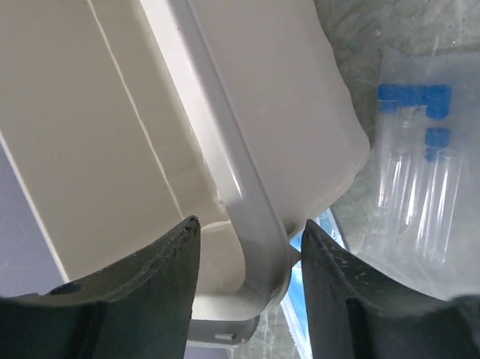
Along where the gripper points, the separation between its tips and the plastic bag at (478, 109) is eight centimetres.
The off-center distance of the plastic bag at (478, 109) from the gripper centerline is twelve centimetres to the right.
